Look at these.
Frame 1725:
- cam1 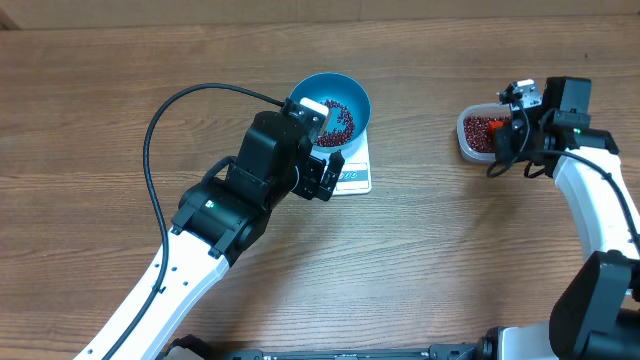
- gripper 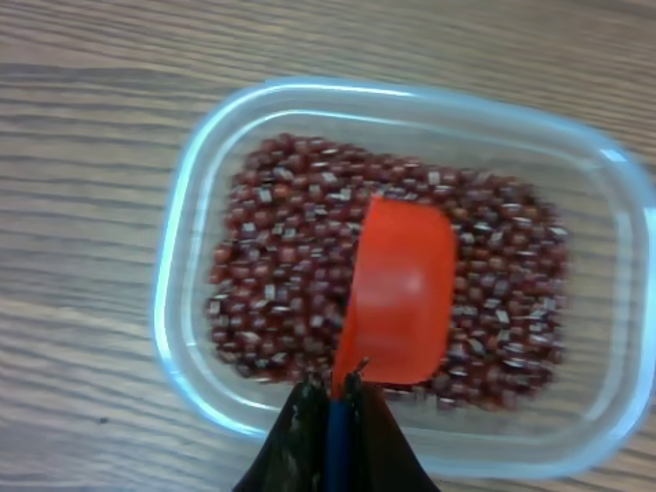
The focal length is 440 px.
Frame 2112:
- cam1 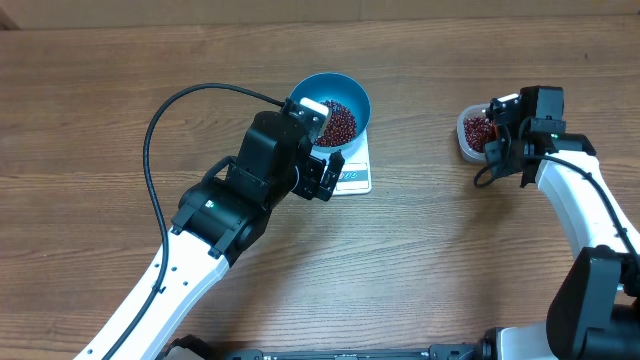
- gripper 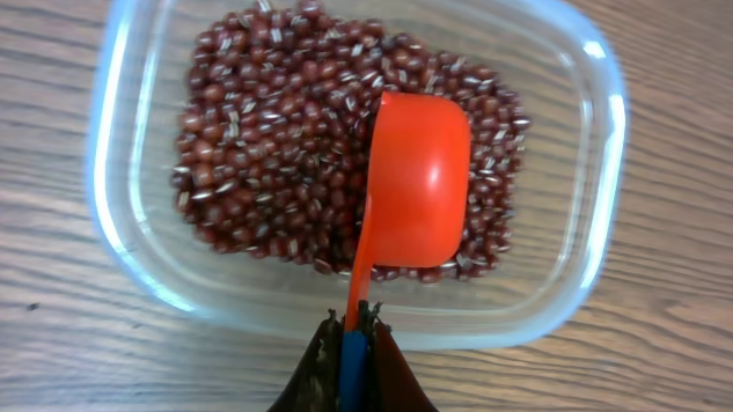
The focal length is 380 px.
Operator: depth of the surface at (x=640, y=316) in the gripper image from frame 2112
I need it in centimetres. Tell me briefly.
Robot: 23.2 centimeters or so.
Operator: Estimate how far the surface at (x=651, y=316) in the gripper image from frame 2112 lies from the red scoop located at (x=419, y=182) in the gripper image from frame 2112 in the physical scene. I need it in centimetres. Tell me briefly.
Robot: Estimated: 21.8 centimeters.
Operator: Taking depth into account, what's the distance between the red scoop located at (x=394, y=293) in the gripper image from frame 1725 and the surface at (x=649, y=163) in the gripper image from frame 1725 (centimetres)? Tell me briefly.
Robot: approx 17.6 centimeters
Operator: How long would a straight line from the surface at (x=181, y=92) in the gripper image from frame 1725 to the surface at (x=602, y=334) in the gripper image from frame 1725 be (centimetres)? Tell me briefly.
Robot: Just about 23.4 centimeters.
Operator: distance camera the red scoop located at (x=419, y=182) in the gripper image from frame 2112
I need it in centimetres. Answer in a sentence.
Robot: I'd say 10.9 centimeters.
